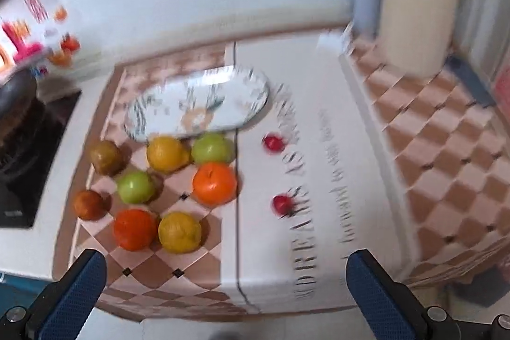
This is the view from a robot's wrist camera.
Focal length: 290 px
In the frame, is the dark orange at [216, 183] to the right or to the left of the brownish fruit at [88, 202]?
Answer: right
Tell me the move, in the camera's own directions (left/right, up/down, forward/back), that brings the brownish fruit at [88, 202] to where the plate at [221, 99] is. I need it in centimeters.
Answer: right 21.9cm, then up 18.8cm, then forward 9.9cm
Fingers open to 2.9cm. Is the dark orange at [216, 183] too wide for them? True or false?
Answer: true
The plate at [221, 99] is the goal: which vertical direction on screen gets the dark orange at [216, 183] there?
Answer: up
